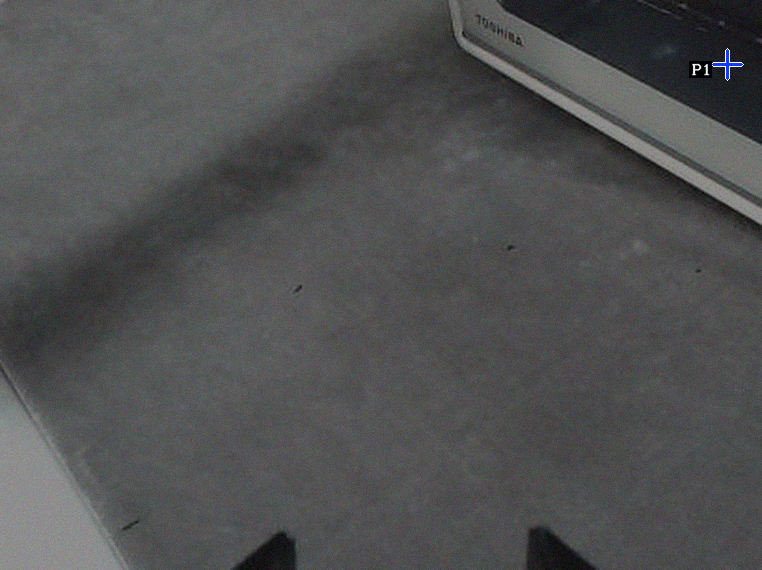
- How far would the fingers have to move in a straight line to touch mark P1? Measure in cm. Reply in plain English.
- The distance separating mark P1 from the fingertips is 31.7 cm.
